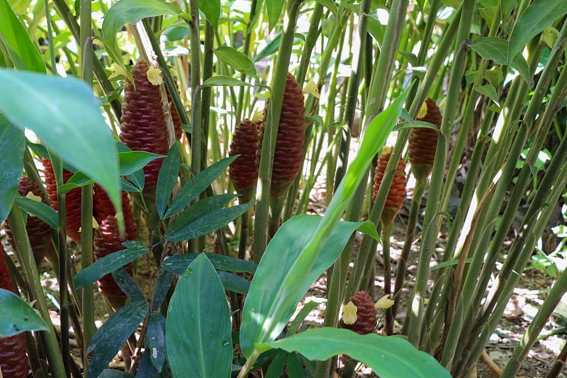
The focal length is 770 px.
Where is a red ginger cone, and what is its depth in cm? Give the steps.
Location: (144, 121)
Endpoints: (137, 63), (154, 188)
Size in the image = sqrt((154 - 137)^2 + (188 - 63)^2) = 126 px
Actual size ≈ 15.0 cm
Distance = focal length * actual size / size in the image = 770 * 15.0 / 126 = 91.7 cm
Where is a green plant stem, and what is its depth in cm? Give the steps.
Location: (36, 290)
Endpoints: (12, 205), (60, 375)
Size in the image = sqrt((60 - 12)^2 + (375 - 205)^2) = 177 px
Actual size ≈ 18.0 cm
Distance = focal length * actual size / size in the image = 770 * 18.0 / 177 = 78.3 cm
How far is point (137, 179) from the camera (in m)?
0.90
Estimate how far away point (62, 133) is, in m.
0.45
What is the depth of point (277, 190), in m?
1.02
